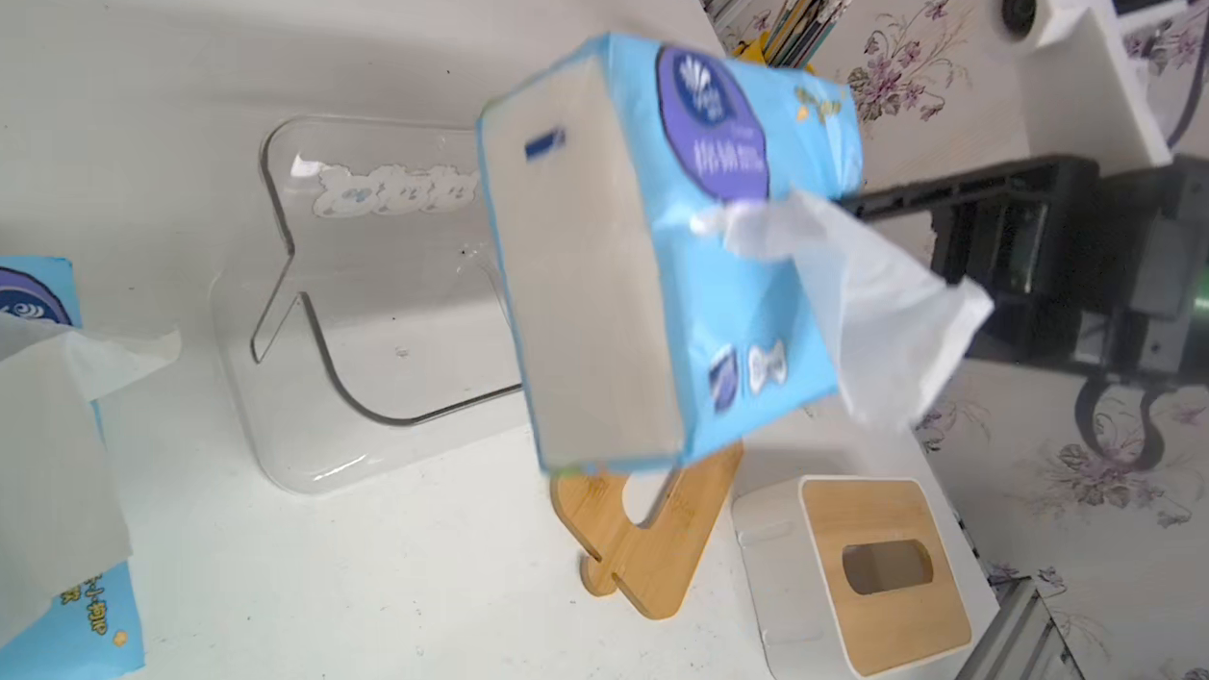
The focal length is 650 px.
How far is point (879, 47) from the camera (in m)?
0.744
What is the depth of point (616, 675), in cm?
35.9
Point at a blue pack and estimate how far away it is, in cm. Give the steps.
Location: (667, 334)
Edge pixels: (659, 44), (702, 456)
Span in the image = sqrt((702 - 659)**2 + (456 - 44)**2) = 414 px
Physical span ~ 8.5 cm
Depth = focal length * physical span / span in the image = 650 * 8.5 / 414 = 13.3 cm
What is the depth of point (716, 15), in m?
0.857
